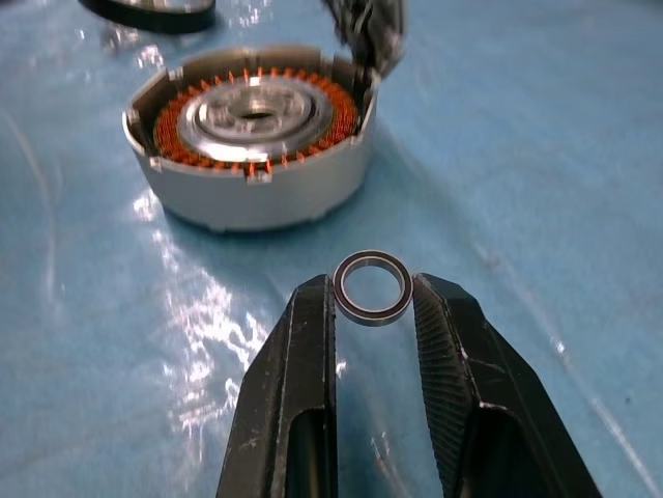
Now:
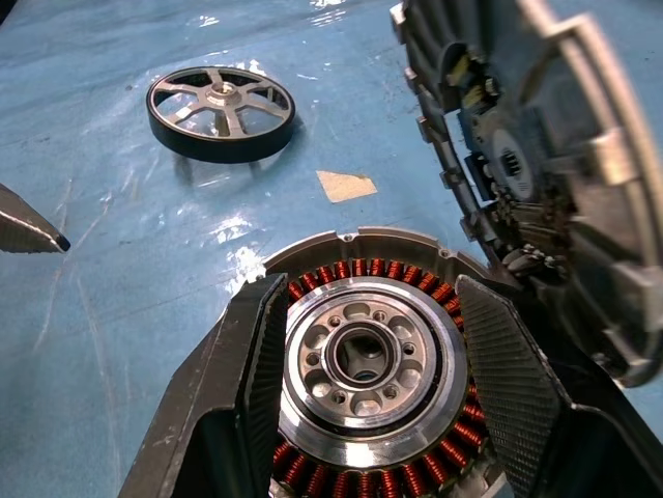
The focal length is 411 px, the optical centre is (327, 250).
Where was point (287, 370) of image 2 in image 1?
[198, 117]
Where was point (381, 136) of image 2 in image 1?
[291, 29]
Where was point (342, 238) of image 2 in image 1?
[247, 52]
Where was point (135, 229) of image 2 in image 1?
[64, 80]
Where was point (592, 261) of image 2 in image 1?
on the gripper
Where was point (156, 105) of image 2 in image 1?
out of view
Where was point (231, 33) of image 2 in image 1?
out of view
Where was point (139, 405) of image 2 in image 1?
[71, 185]
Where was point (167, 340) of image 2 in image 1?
[97, 146]
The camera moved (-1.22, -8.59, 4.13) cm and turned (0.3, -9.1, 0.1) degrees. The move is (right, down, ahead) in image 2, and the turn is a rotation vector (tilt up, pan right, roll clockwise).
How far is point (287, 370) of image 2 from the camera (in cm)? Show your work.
Match in image 1: (198, 117)
Lens distortion: small
Corrected for the turn = (198, 117) rotated by (-0.3, 9.1, -0.1) degrees = (267, 124)
Shift in y = 124 - 370 = -246 px
Pixels from centre = 124 - 250 = -126 px
Depth = (focal length * move down - pixels from centre * move ahead) / shift = (411 * (-8.59) - (-126) * 4.13) / (-246) = (-3530.49 - (-520.38)) / (-246) = -3010.11 / (-246) = 12.2 cm
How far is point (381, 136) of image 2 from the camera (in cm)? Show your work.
Match in image 1: (291, 29)
Lens distortion: small
Corrected for the turn = (291, 29) rotated by (-0.3, 9.1, -0.1) degrees = (356, 32)
Shift in y = 32 - 136 = -104 px
Pixels from centre = 32 - 250 = -218 px
Depth = (focal length * move down - pixels from centre * move ahead) / shift = (411 * (-8.59) - (-218) * 4.13) / (-104) = (-3530.49 - (-900.34)) / (-104) = -2630.15 / (-104) = 25.3 cm
